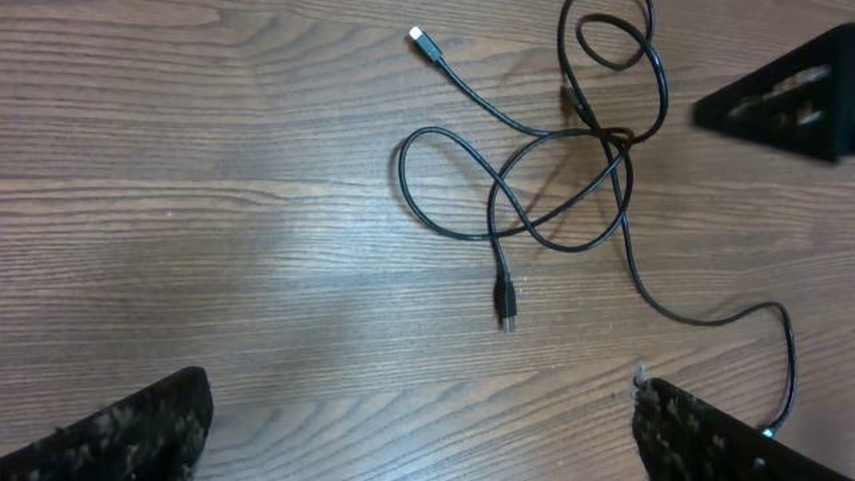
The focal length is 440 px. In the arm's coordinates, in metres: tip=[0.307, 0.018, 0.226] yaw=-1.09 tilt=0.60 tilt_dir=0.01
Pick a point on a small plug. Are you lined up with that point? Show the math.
Small plug: pixel (425, 46)
Going straight down, the gripper lands at: (332, 306)
Gap right in the image ≈ 0.064 m
Gap up in the image ≈ 0.203 m
Image right, in the arm's axes = (cos(yaw), sin(yaw)) = (cos(-1.09), sin(-1.09)) = (0.462, -0.887)
Image up, in the arm's axes = (-sin(yaw), cos(yaw)) = (0.887, 0.462)
Move = gap right × image right + gap up × image up = 0.064 × (0.462, -0.887) + 0.203 × (0.887, 0.462) = (0.210, 0.037) m
New position = tip + move = (0.307, 0.018) + (0.210, 0.037) = (0.517, 0.055) m
Distance to move = √(0.210² + 0.037²) = 0.213 m
Lined up (within 0.02 m)? 0.213 ≥ 0.02, so no
